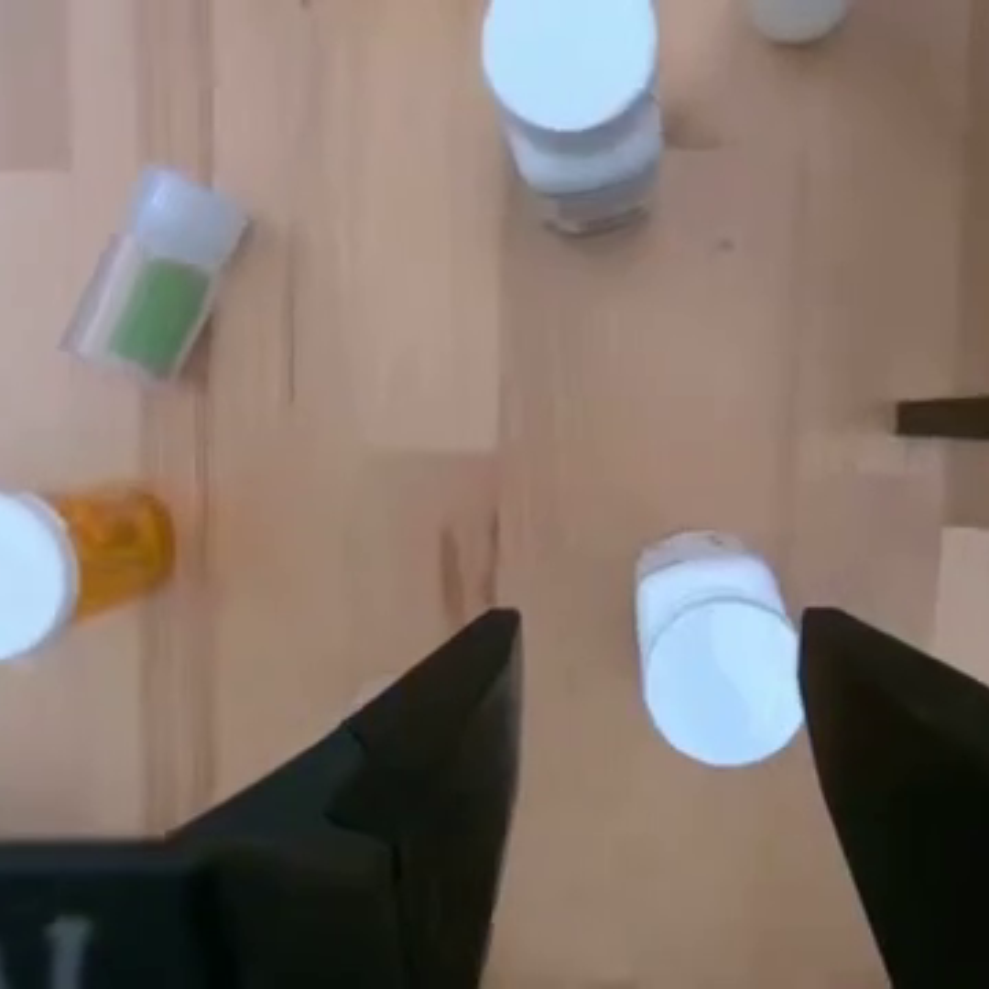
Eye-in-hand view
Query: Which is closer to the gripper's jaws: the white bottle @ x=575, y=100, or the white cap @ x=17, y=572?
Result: the white bottle
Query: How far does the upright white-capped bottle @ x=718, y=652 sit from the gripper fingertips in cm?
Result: 9.9 cm
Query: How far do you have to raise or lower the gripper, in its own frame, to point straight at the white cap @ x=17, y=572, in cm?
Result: down 4.3 cm
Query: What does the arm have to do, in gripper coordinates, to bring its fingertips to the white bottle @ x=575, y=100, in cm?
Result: left 1.2 cm, up 6.8 cm, forward 11.9 cm
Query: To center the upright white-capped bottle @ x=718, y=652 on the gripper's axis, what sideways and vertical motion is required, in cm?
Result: right 2.1 cm, down 5.0 cm
